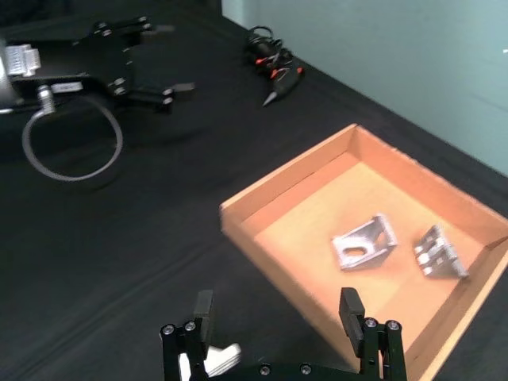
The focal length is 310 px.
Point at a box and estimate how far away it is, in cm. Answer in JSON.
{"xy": [284, 220], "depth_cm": 32.4}
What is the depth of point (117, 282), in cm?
27.0
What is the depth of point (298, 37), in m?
0.89
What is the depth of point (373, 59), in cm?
74.7
